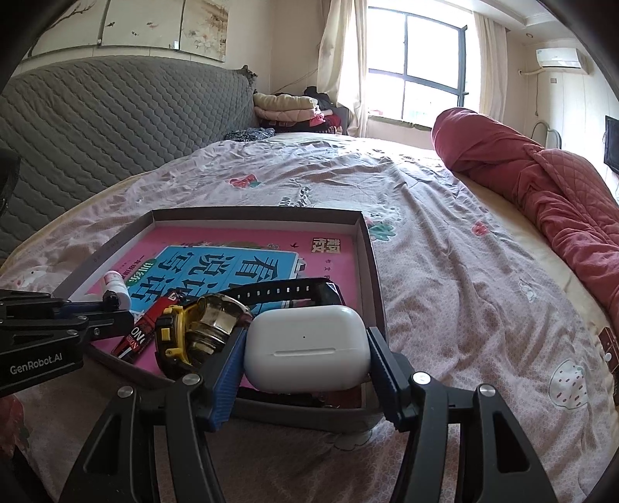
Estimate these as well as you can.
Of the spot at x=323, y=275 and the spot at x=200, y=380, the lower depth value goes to the spot at x=200, y=380.
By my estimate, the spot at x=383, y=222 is 33.4cm from the camera.
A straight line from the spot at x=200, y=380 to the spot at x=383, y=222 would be 32.1cm long.
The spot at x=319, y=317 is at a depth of 10.9cm.
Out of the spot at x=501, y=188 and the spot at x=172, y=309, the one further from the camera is the spot at x=501, y=188.
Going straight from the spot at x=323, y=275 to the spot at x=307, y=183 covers 32.0cm.
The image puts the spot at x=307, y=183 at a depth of 47.6cm.
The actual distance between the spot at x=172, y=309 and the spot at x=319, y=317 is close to 8.3cm.
